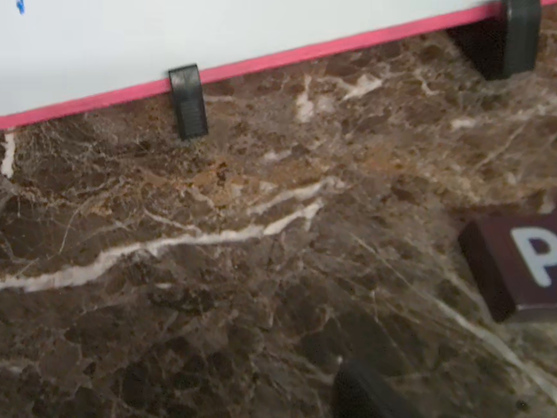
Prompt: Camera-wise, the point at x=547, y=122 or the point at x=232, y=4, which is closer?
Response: The point at x=232, y=4.

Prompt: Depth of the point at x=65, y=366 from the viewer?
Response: ~15.2cm.

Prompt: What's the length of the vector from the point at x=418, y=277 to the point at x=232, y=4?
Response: ~12.1cm.

